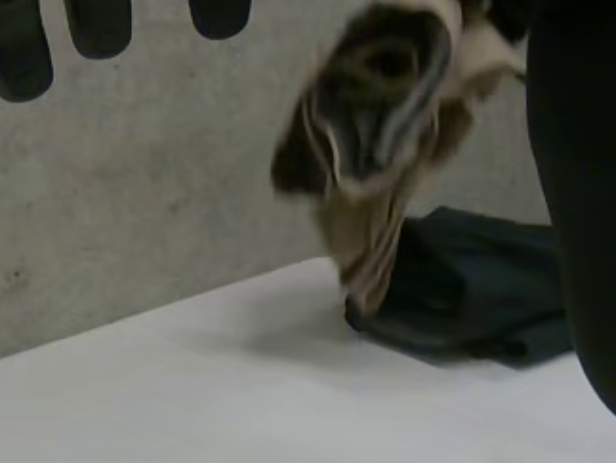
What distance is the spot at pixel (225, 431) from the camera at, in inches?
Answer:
I'd estimate 19.9 inches.
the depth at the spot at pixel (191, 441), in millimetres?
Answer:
It's roughly 492 millimetres from the lens.
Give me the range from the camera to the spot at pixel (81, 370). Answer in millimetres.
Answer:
That's 645 millimetres.
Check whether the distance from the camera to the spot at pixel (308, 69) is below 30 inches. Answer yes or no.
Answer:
No.
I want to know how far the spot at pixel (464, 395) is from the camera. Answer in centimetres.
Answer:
Around 53.9 centimetres.
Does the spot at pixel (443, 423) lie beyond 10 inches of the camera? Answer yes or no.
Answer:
Yes.
